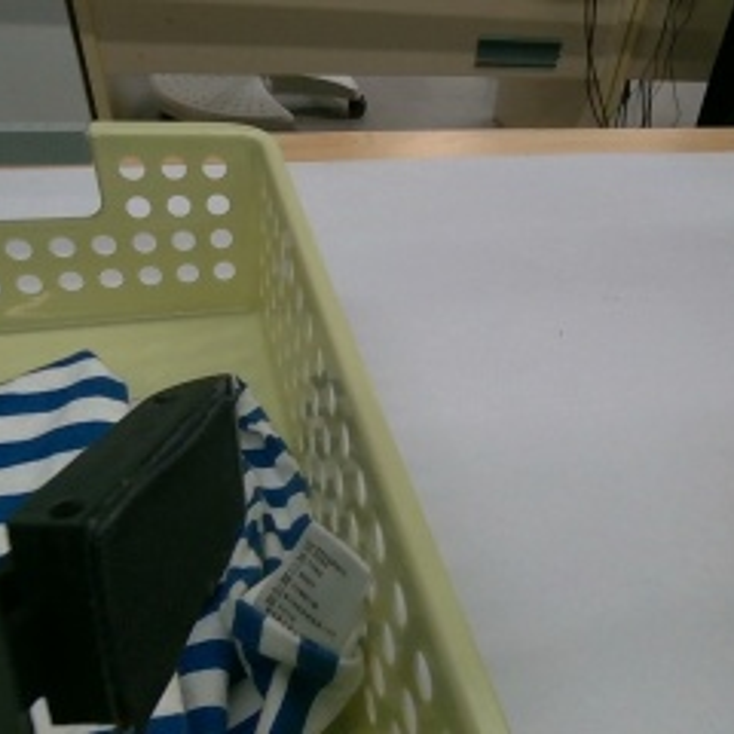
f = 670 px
Q1. Hey, how wide's the small white care label? Give it in centimetres. Number only.
A1. 2.4

Q2. Find the depth of the basket. Give it in centimetres. Number only.
A2. 28.3

